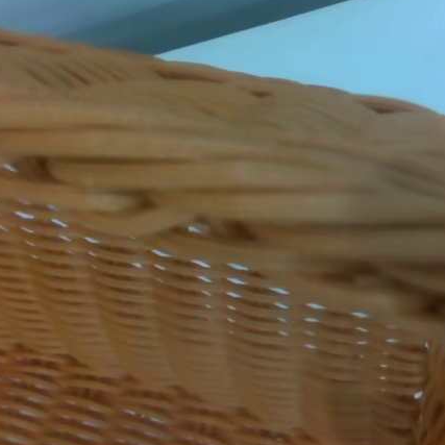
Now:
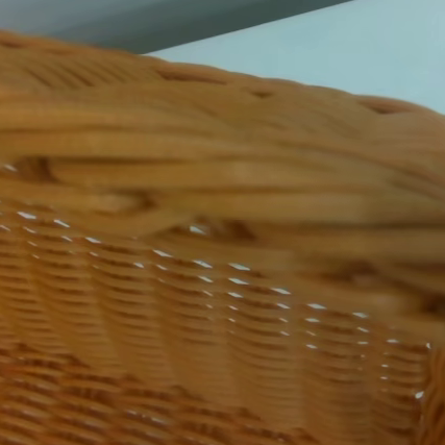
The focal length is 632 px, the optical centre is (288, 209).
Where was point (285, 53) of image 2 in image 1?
[253, 60]
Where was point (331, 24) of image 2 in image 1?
[298, 30]
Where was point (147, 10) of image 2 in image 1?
[113, 21]
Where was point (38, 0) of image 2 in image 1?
[1, 14]
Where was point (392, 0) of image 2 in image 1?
[357, 5]
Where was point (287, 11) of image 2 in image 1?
[254, 19]
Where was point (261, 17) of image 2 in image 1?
[228, 24]
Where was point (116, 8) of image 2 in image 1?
[81, 20]
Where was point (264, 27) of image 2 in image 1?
[231, 35]
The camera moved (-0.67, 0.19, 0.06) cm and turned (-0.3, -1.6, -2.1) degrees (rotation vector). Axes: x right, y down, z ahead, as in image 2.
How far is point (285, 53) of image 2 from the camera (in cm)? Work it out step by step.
Match in image 1: (253, 60)
Lens distortion: small
Without the rotation = (253, 60) rotated by (0.3, 1.6, 2.1) degrees = (276, 56)
Shift in x = 276 - 285 = -9 px, too small to triangulate
Depth by eye ≈ 54.2 cm
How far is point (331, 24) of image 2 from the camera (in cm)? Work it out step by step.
Match in image 1: (298, 30)
Lens distortion: small
Without the rotation = (298, 30) rotated by (0.3, 1.6, 2.1) degrees = (322, 27)
Shift in x = 322 - 331 = -9 px, too small to triangulate
Depth by eye ≈ 53.8 cm
